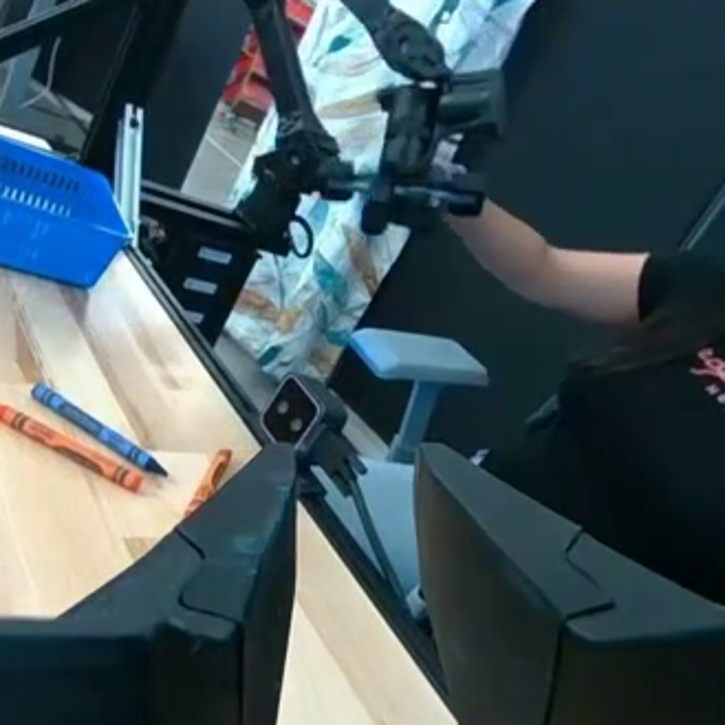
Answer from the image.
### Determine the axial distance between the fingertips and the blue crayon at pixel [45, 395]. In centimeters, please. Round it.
Roughly 29 cm.

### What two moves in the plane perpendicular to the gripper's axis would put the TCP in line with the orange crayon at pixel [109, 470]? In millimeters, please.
Left 114 mm / down 136 mm.

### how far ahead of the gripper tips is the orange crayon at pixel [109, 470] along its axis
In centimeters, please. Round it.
Roughly 25 cm.

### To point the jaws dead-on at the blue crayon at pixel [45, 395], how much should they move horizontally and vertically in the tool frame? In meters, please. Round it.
Left 0.16 m / down 0.11 m.

